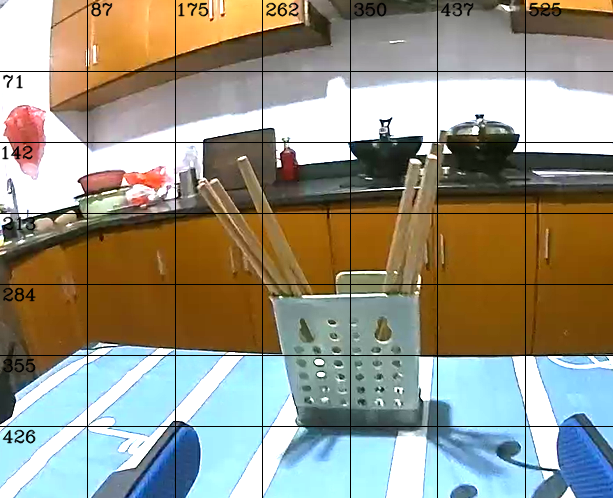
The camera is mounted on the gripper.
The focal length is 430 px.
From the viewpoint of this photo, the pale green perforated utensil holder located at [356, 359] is thirty-eight centimetres away.
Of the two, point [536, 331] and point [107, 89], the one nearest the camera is point [536, 331].
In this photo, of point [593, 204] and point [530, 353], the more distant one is point [530, 353].
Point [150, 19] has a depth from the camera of one hundred eighty-six centimetres.
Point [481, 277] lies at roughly one hundred forty-six centimetres from the camera.
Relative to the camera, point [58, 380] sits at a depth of fifty-seven centimetres.
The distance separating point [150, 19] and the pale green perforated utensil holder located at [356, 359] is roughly two hundred thirteen centimetres.
